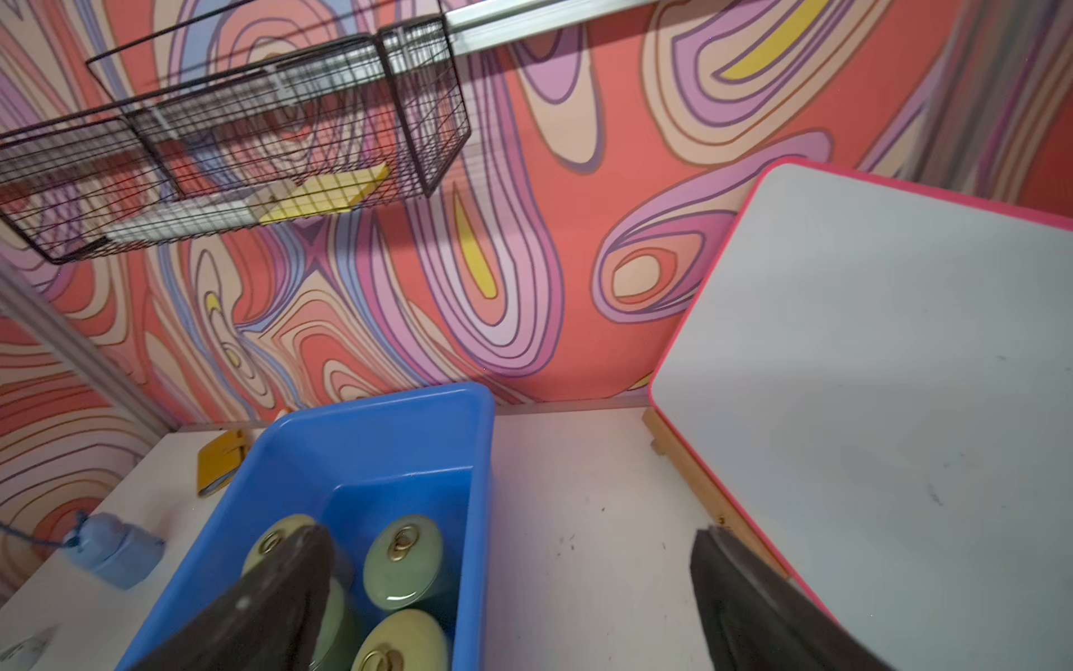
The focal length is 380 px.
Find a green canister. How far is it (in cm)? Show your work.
Location: (404, 576)
Opposite edges: (363, 579), (443, 546)
Span in pixels = √((443 − 363)² + (579 − 546)²) = 87 px
Physical span ≈ 7.9 cm
Depth = focal length × physical span / span in pixels = 380 × 7.9 / 87 = 34.5 cm
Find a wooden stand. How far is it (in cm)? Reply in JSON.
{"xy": [668, 445], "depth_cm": 43.0}
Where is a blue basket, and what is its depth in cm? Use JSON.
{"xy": [355, 464], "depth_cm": 53.5}
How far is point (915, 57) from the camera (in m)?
0.331
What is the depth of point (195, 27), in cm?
38.6
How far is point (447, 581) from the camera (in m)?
0.383
